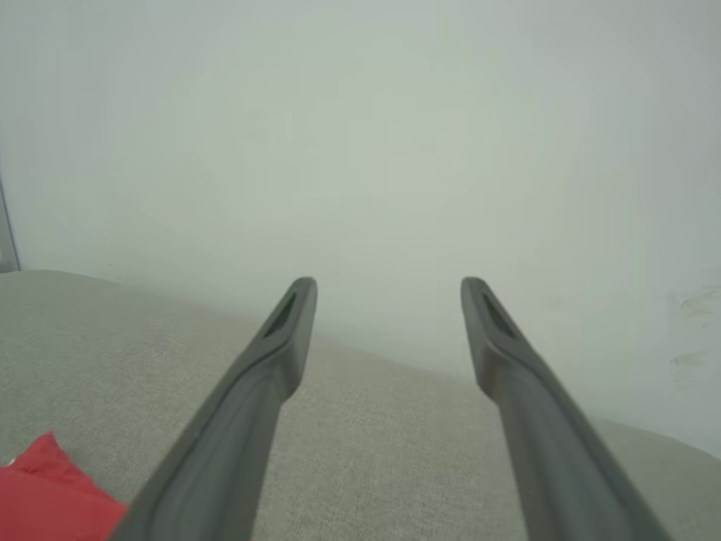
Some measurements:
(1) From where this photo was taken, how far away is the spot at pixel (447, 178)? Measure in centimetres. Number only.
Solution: 56.3
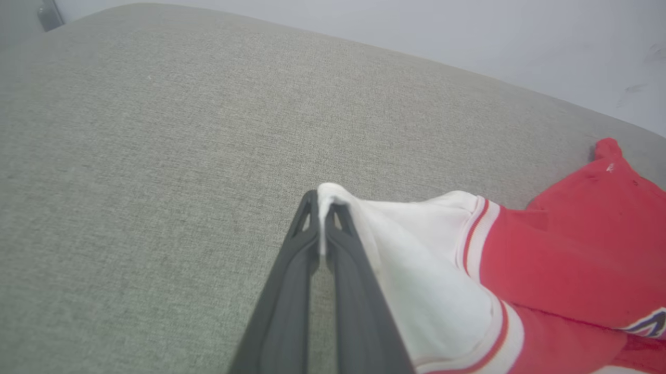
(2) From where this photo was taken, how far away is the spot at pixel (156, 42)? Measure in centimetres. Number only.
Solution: 27.9
